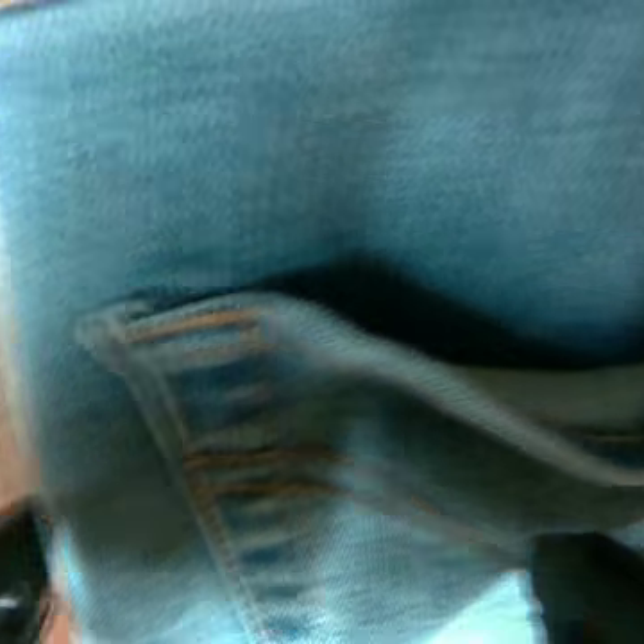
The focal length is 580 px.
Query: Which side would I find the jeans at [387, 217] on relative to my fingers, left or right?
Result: From what I can see, right.
